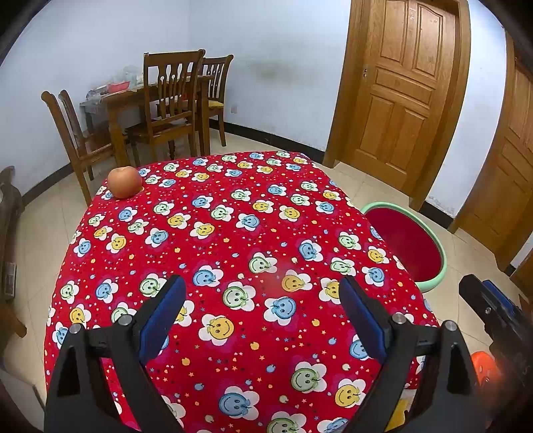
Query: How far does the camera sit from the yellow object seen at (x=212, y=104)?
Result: 152.1 centimetres
